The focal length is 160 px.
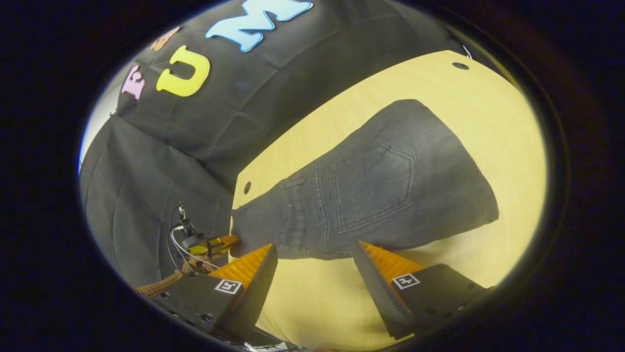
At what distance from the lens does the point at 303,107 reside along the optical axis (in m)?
0.60

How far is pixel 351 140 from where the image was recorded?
0.24m

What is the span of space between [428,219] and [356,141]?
16.1 centimetres

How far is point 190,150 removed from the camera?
0.77m

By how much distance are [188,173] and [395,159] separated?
1126mm

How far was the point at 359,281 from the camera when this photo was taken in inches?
6.83

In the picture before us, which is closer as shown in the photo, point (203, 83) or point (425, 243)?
point (425, 243)

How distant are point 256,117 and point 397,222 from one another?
2.328 feet

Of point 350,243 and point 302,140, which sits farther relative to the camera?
point 302,140

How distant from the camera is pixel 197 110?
54.1cm

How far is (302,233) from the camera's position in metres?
0.24

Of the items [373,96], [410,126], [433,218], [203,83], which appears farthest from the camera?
[203,83]

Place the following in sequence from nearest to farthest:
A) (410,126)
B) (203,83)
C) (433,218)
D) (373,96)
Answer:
(433,218) → (410,126) → (373,96) → (203,83)

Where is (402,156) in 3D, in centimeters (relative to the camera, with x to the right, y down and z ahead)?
(10.3, -3.0, 15.8)

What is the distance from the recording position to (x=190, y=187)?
2.665 ft

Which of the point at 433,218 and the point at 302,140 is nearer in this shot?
the point at 433,218

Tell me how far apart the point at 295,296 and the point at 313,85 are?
28.94 inches

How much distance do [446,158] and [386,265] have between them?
133mm

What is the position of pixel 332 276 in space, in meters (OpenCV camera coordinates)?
(0.031, 0.177, 0.206)

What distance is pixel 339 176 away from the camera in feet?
0.73

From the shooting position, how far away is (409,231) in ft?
0.42

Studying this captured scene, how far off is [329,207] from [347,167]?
0.07m

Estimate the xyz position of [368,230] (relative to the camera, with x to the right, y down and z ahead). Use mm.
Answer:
(62, 64, 161)
